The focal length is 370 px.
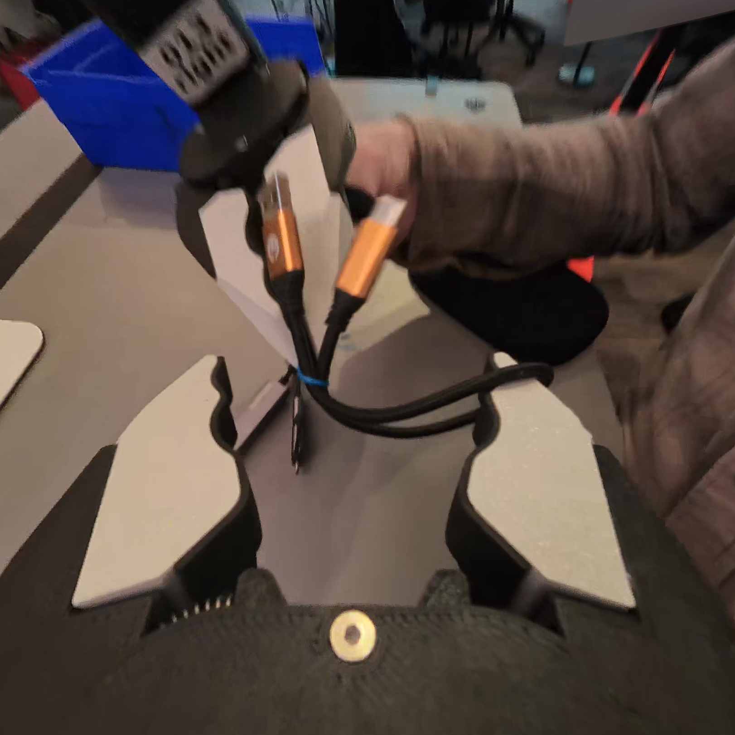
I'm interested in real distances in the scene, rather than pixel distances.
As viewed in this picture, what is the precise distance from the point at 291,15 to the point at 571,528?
4.339 metres

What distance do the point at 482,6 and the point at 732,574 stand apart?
8.513 feet

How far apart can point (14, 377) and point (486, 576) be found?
0.389 m

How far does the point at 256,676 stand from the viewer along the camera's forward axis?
0.043 m

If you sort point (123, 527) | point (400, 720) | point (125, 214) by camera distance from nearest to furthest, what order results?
1. point (400, 720)
2. point (123, 527)
3. point (125, 214)

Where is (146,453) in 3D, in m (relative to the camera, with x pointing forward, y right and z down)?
(0.080, -0.050, 0.020)

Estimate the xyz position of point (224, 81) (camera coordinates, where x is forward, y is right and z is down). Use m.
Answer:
(0.181, -0.070, -0.138)

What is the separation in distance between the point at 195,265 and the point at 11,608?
381 millimetres

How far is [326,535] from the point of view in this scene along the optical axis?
238 mm

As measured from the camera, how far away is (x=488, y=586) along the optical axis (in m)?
0.069

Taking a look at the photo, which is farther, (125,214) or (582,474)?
(125,214)

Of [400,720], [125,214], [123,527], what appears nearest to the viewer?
[400,720]

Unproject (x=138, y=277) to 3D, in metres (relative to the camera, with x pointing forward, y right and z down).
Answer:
(0.368, -0.235, -0.090)

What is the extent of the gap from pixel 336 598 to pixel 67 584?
7.78 inches

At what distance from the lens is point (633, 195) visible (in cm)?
29.7

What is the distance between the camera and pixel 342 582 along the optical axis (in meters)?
0.223

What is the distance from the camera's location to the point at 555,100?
95.11 inches

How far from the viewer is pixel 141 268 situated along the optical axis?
37.5cm

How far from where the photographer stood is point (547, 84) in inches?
100.55

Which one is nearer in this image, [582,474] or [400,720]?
[400,720]

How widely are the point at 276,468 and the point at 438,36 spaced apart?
3.333 metres

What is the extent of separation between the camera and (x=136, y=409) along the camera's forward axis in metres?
0.284

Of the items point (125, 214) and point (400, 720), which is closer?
point (400, 720)
